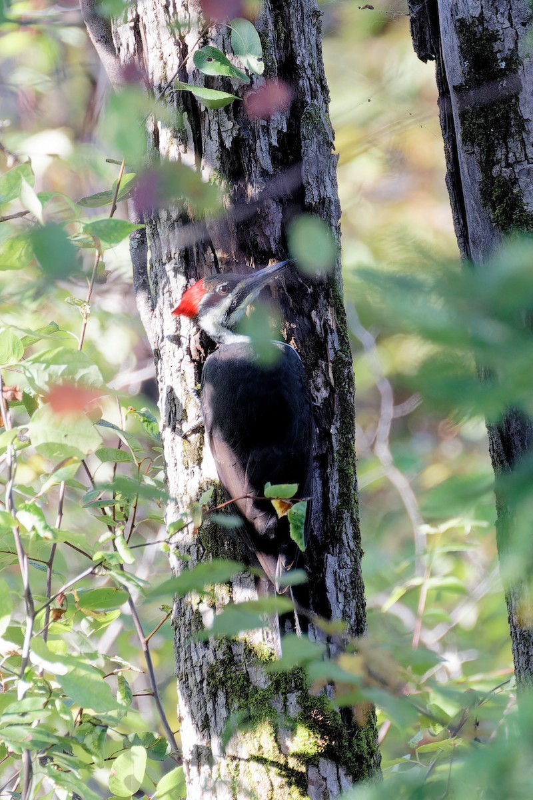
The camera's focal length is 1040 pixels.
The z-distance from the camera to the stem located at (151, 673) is nine hundred sixty-three millimetres.
